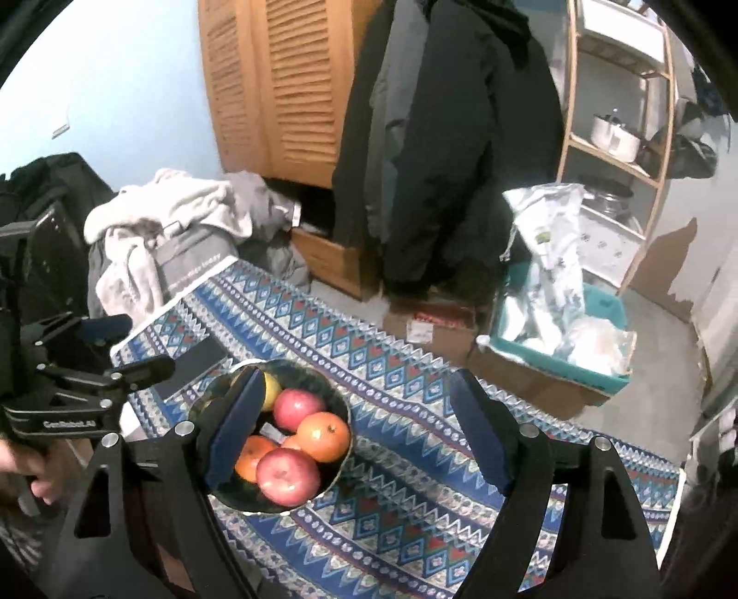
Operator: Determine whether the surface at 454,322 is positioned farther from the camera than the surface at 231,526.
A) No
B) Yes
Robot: B
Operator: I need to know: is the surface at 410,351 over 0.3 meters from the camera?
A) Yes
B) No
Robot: A
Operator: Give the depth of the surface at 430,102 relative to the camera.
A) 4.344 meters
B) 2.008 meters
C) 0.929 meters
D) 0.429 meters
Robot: D
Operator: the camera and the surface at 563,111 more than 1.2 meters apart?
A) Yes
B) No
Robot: B
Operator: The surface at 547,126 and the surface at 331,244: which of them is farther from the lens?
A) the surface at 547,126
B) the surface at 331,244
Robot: B
